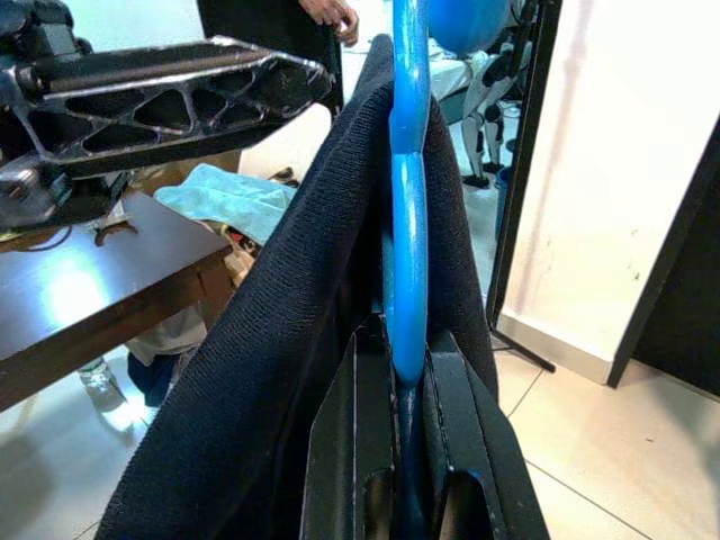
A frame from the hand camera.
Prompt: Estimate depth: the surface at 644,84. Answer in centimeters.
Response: 85.1 centimeters

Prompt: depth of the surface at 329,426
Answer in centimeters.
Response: 7.1 centimeters

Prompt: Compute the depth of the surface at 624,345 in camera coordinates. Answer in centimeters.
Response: 103.4 centimeters

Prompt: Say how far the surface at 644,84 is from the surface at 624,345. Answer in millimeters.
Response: 564 millimeters

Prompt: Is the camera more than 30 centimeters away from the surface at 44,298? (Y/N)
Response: Y

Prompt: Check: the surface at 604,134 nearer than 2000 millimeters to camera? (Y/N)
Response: Y

